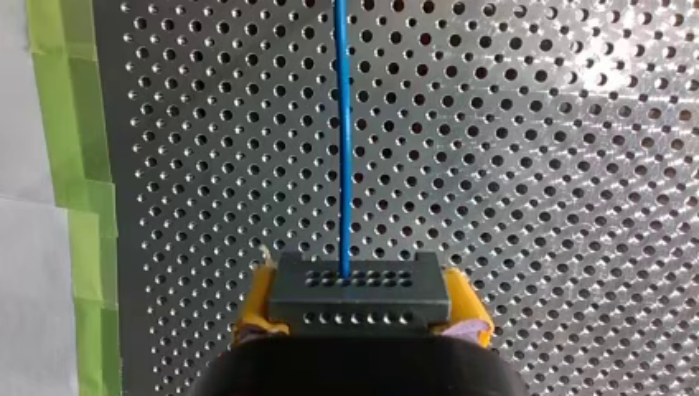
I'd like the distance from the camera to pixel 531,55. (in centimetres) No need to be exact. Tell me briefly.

Roughly 34 centimetres.

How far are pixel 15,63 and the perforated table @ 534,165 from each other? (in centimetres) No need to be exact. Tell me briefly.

approx 39 centimetres

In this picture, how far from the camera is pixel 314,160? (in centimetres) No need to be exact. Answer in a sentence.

It's about 37 centimetres away.

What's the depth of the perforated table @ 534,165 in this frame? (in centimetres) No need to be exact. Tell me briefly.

Close to 36 centimetres.

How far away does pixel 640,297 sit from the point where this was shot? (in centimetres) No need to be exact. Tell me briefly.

Maybe 39 centimetres.

